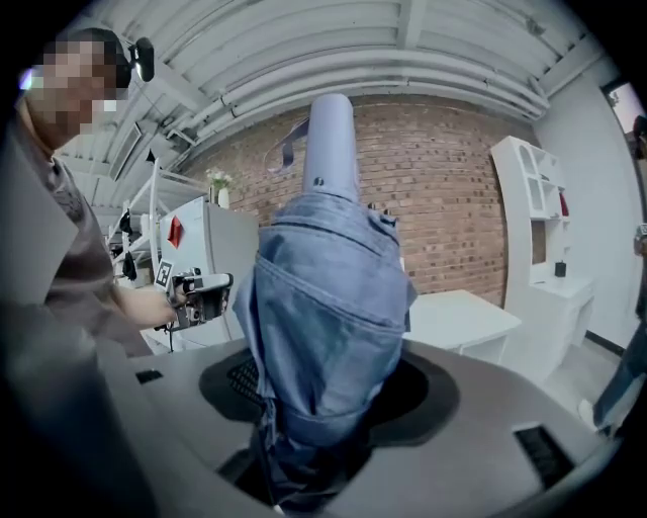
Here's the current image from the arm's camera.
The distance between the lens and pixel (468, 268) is 0.987 meters.
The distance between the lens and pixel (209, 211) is 0.700 meters.
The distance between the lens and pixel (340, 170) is 0.096 meters.
